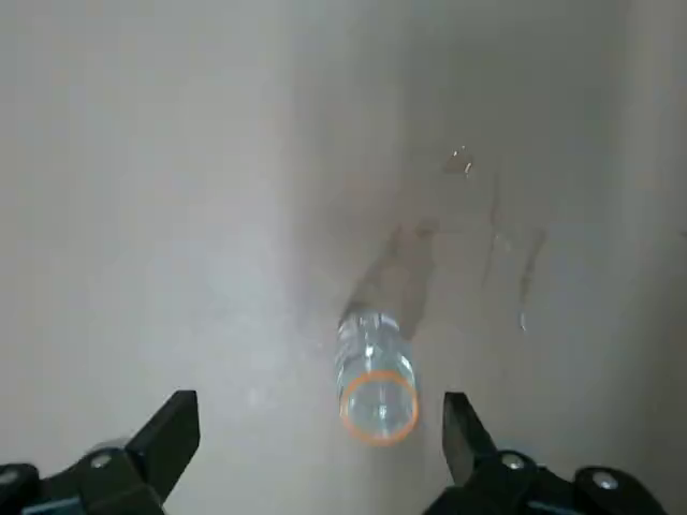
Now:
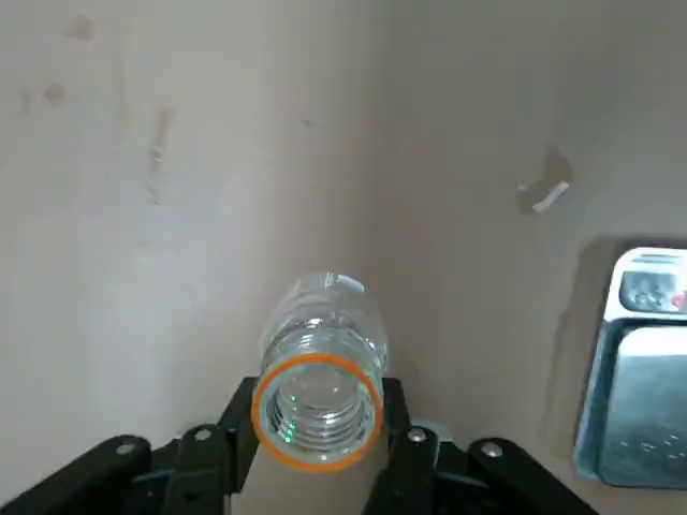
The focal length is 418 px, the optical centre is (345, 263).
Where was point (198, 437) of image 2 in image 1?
on the gripper
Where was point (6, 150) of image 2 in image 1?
[371, 290]
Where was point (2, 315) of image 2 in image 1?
[351, 453]
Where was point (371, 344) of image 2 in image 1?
moved
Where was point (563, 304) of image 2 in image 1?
out of view
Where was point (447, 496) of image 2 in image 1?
on the gripper
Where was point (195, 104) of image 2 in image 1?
[569, 228]
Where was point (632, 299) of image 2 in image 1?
out of view
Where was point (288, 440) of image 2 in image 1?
moved
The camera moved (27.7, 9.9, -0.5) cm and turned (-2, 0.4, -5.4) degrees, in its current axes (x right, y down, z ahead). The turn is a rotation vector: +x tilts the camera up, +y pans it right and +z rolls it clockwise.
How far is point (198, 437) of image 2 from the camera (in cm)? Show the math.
In image 1: it moves with the camera, so can't triangulate
Depth ≈ 10.6 cm
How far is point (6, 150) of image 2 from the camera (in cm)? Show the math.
In image 1: (371, 290)
Lens distortion: small
Without the rotation = (371, 290) rotated by (2, -0.4, 5.4) degrees = (366, 278)
Parallax in x = 366 − 6 = 360 px
Pixels from centre = 366 − 345 = 21 px
Depth = (focal length × move right − pixels from centre × move ahead) / parallax = (418 × 27.7 − 21 × (-0.5)) / 360 = (11578.6 − (-10.5)) / 360 = 11589.1 / 360 = 32.2 cm
